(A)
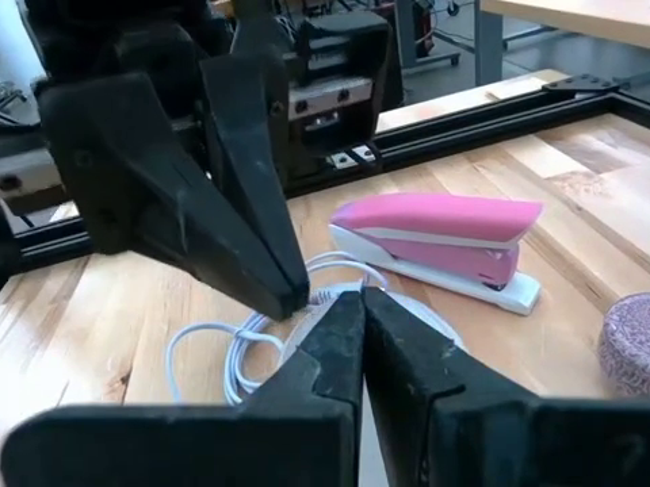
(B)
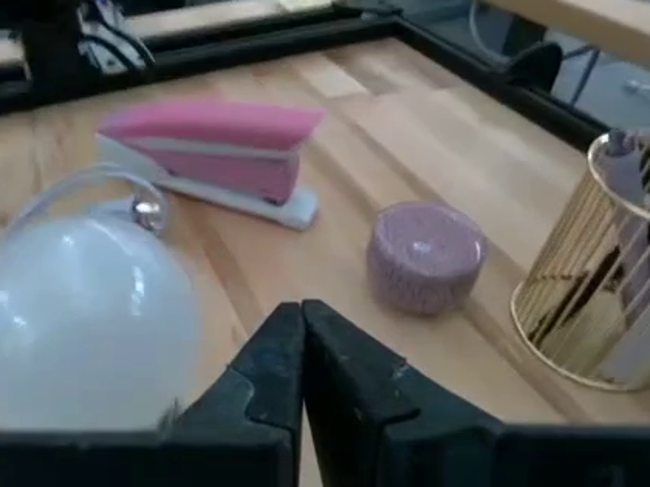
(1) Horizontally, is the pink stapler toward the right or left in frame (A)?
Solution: Right
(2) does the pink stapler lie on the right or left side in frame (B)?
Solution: Left
